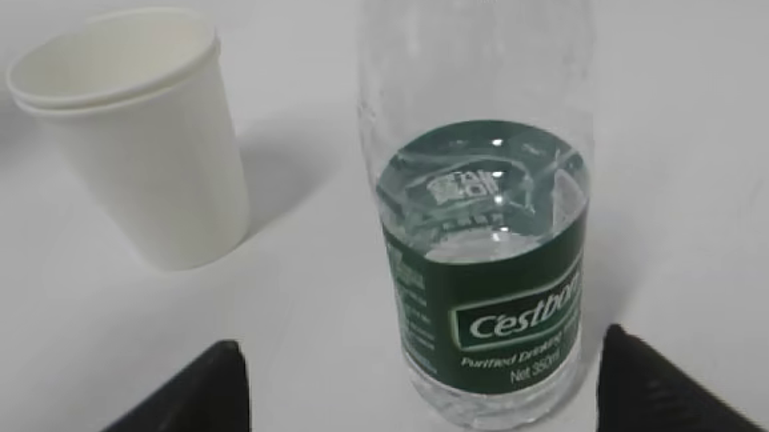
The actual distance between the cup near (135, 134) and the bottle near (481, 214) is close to 14 centimetres.
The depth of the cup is 23 centimetres.
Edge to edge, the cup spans 6 centimetres.
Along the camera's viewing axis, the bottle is 15 centimetres out.
